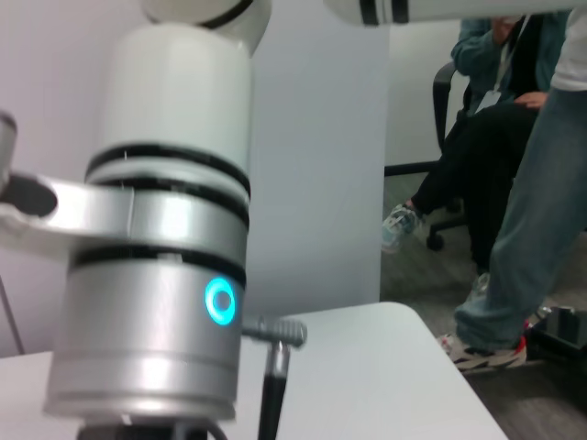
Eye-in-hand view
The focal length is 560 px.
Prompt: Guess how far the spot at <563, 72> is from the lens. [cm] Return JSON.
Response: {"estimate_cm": 99.7}

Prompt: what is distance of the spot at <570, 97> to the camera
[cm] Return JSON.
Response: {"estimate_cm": 100.4}

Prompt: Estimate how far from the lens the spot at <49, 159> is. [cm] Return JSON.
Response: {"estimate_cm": 48.8}

